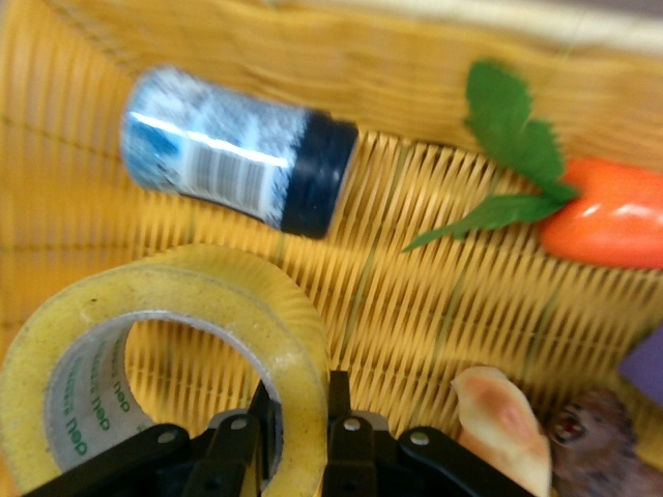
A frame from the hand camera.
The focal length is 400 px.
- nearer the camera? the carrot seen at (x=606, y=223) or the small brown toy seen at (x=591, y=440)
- the carrot
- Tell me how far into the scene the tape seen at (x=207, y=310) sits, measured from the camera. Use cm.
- approximately 12.1 centimetres
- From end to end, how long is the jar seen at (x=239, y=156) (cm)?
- approximately 7.9 centimetres
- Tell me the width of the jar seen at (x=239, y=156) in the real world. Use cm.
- approximately 4.1 centimetres
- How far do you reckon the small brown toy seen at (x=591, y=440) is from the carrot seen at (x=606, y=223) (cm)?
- approximately 9.5 centimetres
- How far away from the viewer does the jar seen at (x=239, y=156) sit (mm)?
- approximately 138 millimetres
